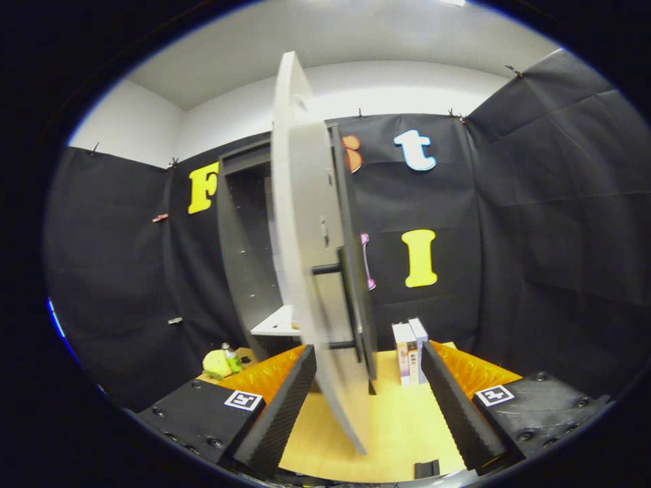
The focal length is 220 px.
The depth of the white shelf at [276, 324] is 66.7 cm.
Between pixel [456, 209] and pixel [519, 226], the one closer to the camera is pixel [519, 226].
Looking at pixel [462, 202] and the small bottle at [231, 358], the one further back is pixel [462, 202].
distance from the white shelf at [276, 324] to the dark cabinet at [242, 238] is roughly 33.4 cm
Of the dark cabinet at [242, 238] and pixel [378, 336], the more remote from the camera is pixel [378, 336].
The distance from the camera to pixel [513, 368] comes out to 58.5 cm.
The estimated depth of pixel [210, 160] from the camera is 105.6 cm.
The range from the camera to pixel [245, 343] is 101.6 cm.
